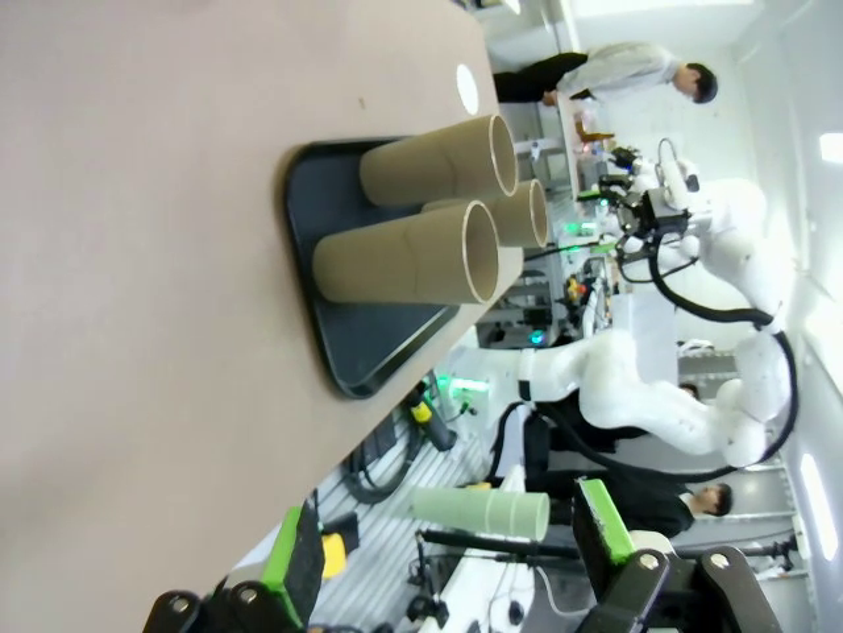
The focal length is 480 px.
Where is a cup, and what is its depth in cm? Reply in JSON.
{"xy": [464, 158], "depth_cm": 44.1}
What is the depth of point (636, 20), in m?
3.088
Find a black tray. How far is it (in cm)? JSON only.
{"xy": [366, 339], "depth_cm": 51.6}
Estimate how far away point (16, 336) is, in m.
0.201
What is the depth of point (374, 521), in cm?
77.2
